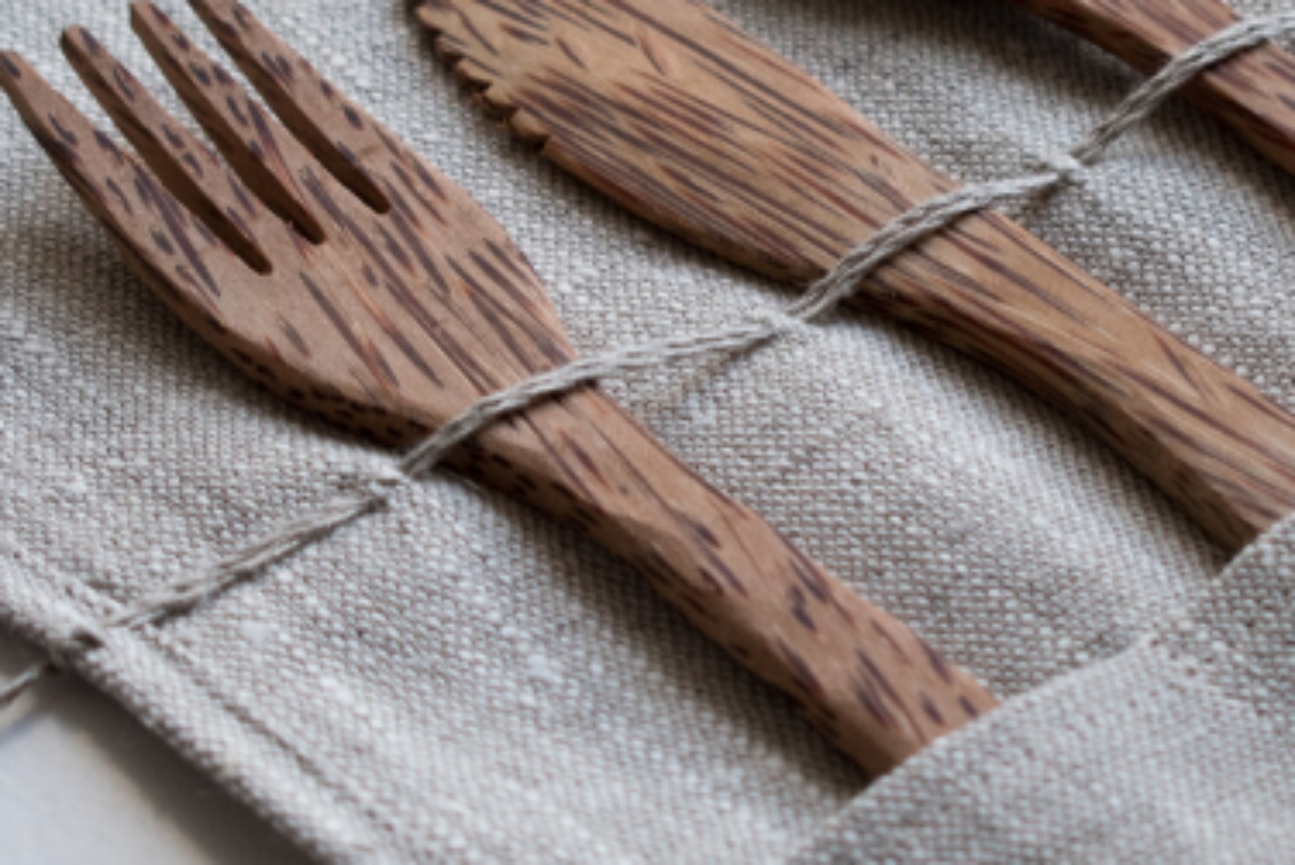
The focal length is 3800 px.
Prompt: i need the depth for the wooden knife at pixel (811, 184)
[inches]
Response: That's 15.1in.

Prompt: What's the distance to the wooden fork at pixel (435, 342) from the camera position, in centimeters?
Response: 36.8cm, roughly.

